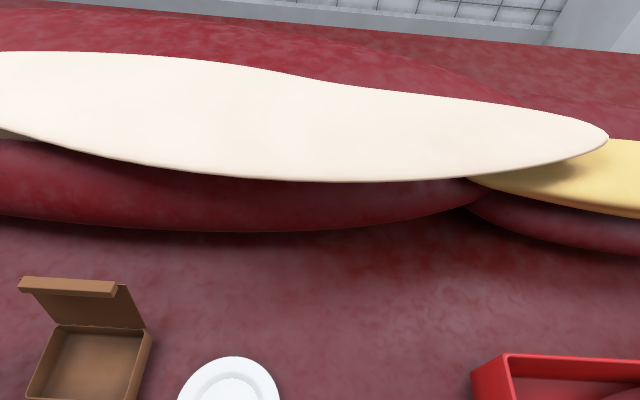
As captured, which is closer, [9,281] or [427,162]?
[427,162]

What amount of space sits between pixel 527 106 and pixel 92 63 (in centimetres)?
97.8

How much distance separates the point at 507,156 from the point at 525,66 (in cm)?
87.6

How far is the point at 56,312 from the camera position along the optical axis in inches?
25.39

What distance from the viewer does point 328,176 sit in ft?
2.026

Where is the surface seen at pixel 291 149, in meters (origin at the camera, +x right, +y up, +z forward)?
(-0.048, 0.085, 0.635)

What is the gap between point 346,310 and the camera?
77.7 cm

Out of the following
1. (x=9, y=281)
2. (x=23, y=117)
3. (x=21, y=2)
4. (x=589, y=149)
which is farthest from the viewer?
(x=21, y=2)

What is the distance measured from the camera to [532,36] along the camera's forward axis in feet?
9.540

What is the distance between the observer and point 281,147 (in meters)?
0.636

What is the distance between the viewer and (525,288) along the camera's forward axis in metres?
0.836

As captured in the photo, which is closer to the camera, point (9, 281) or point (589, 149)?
point (589, 149)

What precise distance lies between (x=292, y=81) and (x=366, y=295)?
464 millimetres

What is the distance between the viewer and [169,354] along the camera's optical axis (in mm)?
702

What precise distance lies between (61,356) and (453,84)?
98.5cm

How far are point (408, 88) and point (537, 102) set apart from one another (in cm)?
37.3

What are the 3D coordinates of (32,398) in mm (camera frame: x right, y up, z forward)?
(-458, -316, 603)

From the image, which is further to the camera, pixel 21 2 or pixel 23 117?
pixel 21 2

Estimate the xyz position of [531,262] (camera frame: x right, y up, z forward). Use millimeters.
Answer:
(490, -145, 876)

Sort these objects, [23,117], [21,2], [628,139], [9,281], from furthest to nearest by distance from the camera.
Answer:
[21,2] > [628,139] > [9,281] > [23,117]

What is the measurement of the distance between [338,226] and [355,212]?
48 mm

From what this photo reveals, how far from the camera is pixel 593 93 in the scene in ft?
4.207

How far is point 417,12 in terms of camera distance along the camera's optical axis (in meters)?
2.859
